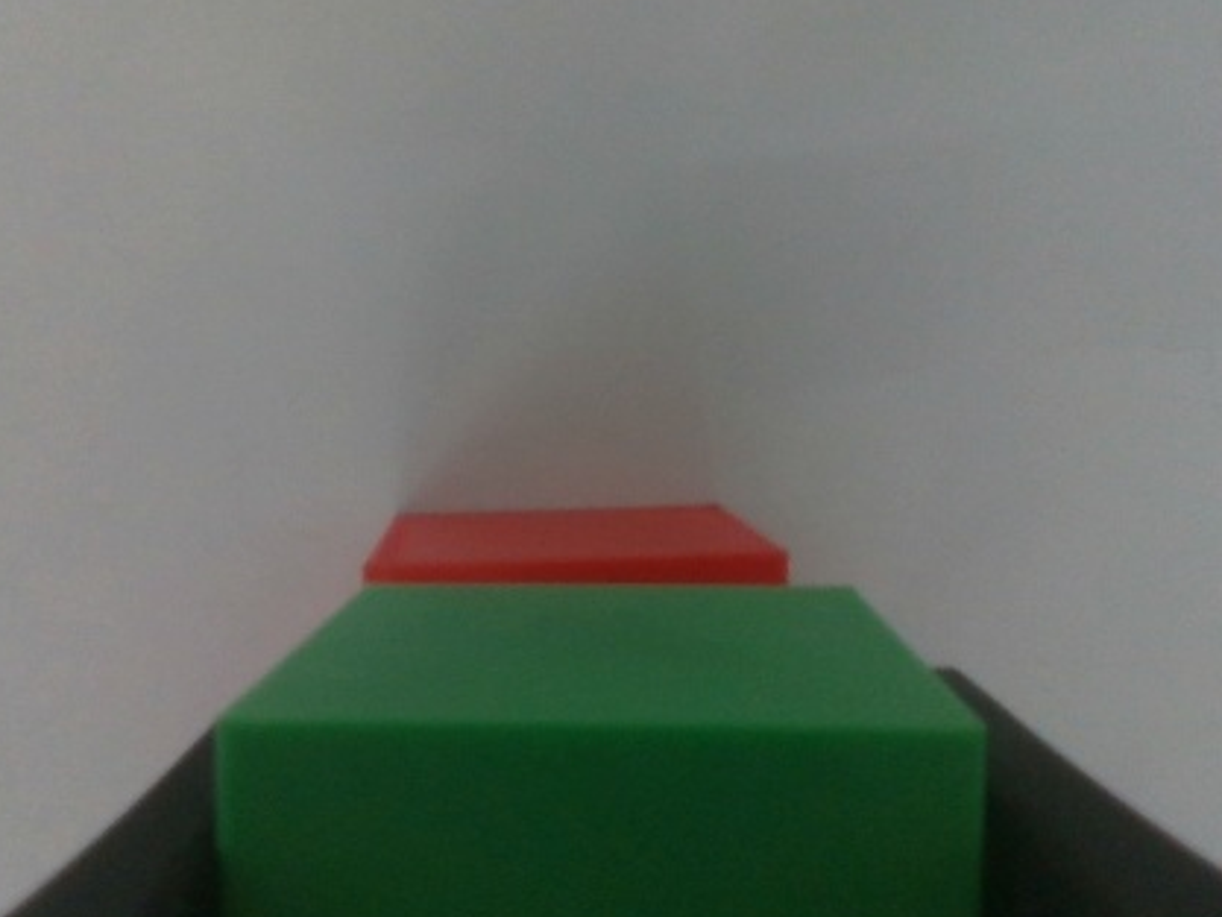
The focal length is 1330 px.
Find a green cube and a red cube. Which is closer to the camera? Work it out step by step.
Green cube: at (599, 777), depth ≈ 9.4 cm
Red cube: at (575, 546), depth ≈ 18.3 cm
Depths: 9.4 < 18.3
Closer: green cube
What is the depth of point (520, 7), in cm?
19.7
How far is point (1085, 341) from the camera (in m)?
0.207
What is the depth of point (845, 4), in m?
0.202
